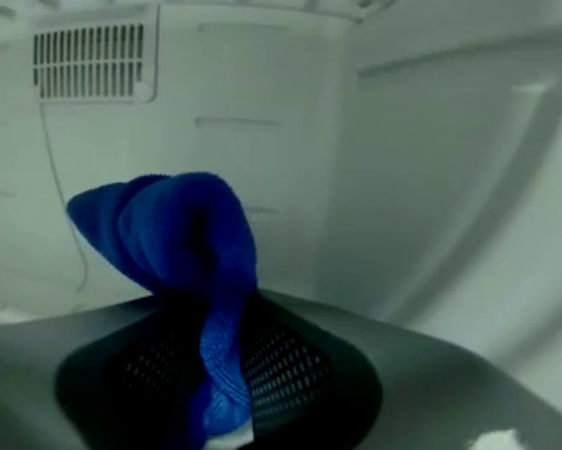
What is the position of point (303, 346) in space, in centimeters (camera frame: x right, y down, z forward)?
(0.8, 3.7, 7.8)

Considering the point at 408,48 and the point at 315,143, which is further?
the point at 315,143

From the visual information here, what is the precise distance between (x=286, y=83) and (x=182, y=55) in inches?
2.68

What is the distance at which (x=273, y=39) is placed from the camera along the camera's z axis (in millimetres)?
125

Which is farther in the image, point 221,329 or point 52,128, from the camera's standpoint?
point 52,128

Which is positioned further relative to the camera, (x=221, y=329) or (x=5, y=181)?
(x=5, y=181)

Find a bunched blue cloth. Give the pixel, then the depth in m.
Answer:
(163, 236), 0.077 m

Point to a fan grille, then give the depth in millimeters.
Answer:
(90, 58), 107 millimeters

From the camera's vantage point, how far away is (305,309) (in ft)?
0.296

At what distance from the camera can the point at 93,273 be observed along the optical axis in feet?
0.570

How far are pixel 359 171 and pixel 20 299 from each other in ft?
1.030

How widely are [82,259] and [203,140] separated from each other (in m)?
0.142

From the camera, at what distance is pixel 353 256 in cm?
15.3

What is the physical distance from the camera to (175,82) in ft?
0.417

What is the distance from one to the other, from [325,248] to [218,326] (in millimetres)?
111

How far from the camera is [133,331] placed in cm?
6.8

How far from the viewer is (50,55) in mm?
98

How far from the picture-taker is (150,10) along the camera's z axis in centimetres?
10.3

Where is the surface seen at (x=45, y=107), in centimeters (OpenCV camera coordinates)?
(-16.1, -7.5, 11.3)
